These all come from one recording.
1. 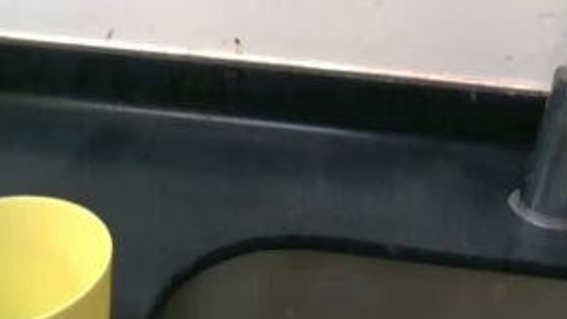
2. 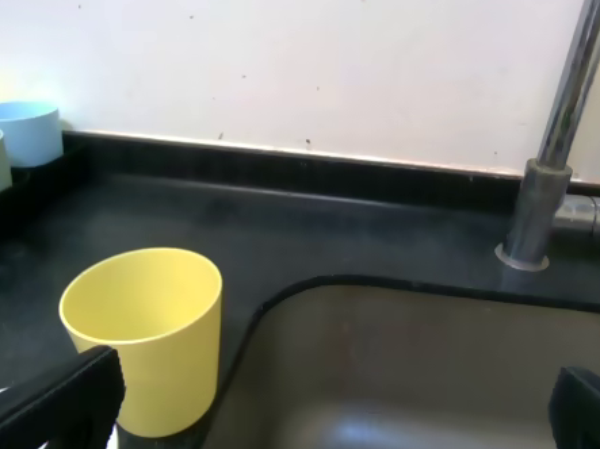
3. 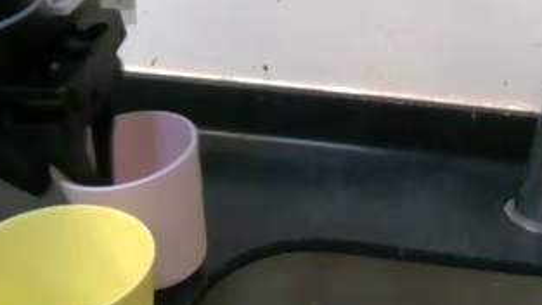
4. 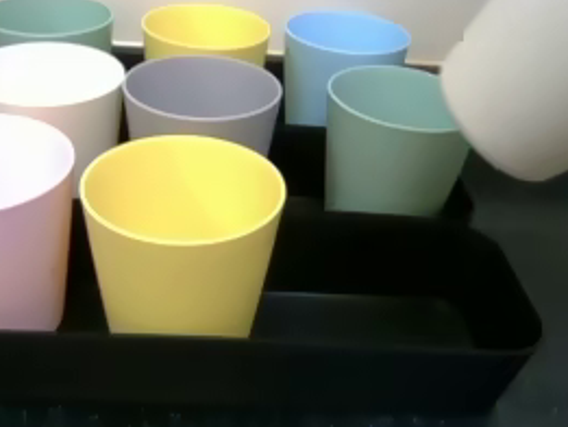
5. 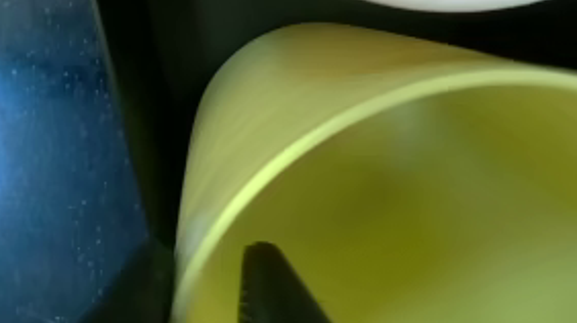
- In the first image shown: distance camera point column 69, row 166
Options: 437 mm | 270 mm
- 437 mm
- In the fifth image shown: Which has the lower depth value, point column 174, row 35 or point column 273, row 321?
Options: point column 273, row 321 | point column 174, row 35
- point column 273, row 321
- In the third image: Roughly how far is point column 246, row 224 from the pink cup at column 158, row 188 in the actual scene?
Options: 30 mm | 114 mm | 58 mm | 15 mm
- 114 mm
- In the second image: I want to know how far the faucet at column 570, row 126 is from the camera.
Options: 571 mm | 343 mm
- 343 mm
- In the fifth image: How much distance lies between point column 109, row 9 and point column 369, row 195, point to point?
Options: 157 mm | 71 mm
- 71 mm
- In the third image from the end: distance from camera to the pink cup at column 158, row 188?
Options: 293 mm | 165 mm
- 293 mm
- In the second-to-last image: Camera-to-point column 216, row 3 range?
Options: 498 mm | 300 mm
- 498 mm
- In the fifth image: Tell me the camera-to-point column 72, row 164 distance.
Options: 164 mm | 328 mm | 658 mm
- 164 mm
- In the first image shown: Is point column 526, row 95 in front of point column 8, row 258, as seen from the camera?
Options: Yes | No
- No
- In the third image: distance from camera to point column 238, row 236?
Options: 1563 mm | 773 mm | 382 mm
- 382 mm
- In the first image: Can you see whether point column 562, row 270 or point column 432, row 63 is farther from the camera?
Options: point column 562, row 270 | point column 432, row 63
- point column 432, row 63
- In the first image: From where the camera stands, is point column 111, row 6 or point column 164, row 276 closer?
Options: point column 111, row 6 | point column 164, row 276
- point column 164, row 276
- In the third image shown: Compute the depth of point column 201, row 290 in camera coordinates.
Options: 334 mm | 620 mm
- 334 mm
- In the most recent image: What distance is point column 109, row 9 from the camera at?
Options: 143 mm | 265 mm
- 143 mm
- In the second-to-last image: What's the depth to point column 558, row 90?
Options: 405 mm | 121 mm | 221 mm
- 221 mm
